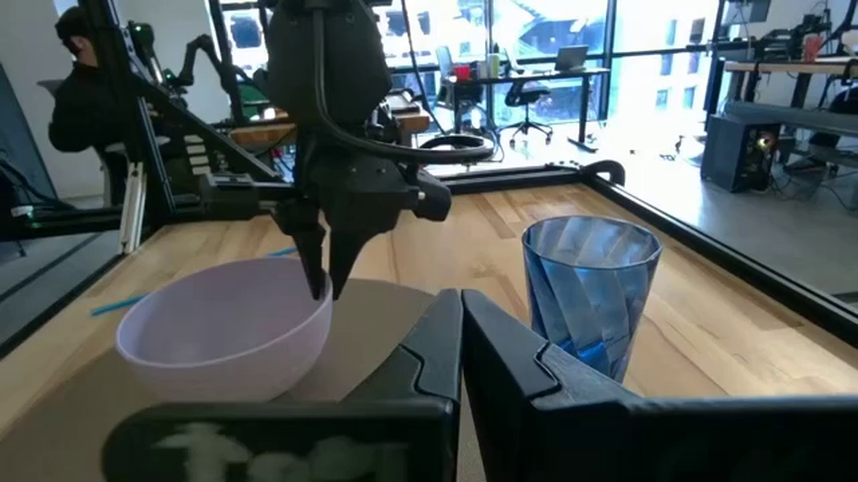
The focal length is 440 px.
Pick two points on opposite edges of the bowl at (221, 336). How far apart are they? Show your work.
True size ≈ 14.5 cm
Edges: (118, 330), (329, 330)
Size in pixels = 329 - 118 = 211 px
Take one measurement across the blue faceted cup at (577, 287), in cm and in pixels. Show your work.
True size ≈ 7.3 cm
Edges: (526, 273), (643, 307)
Size in pixels = sqrt((643 - 526)^2 + (307 - 273)^2) = 122 px
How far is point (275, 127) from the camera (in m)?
1.675
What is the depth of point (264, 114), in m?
1.851
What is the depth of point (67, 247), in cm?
66.3
